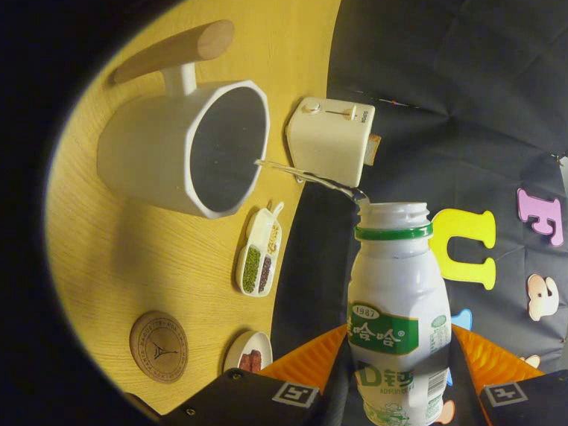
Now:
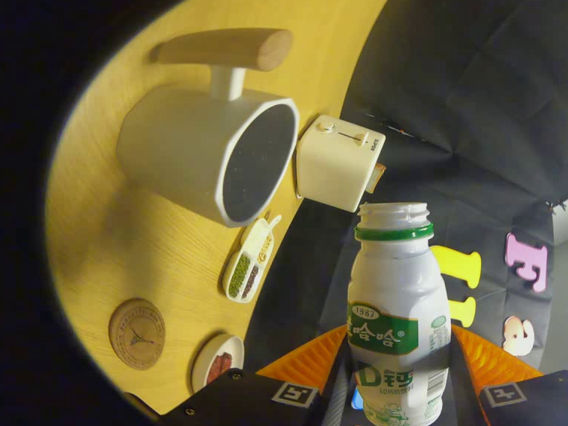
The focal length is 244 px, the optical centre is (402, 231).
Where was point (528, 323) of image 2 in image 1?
[550, 280]
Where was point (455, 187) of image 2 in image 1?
[456, 149]
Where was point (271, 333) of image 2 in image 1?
[296, 322]
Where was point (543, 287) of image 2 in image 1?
[560, 240]
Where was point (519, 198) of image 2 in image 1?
[524, 153]
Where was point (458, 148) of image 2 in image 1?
[454, 111]
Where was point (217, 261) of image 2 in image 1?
[226, 259]
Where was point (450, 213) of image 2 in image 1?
[456, 175]
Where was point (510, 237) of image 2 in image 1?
[520, 192]
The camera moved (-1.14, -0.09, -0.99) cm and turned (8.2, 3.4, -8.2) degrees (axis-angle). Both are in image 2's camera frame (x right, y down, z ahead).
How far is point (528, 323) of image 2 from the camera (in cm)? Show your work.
Same point in image 1: (550, 280)
Lens distortion: too large to triangulate
Estimated depth ≈ 84.4 cm
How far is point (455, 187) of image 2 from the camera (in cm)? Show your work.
Same point in image 1: (456, 149)
Lens distortion: too large to triangulate
Estimated depth ≈ 90.4 cm
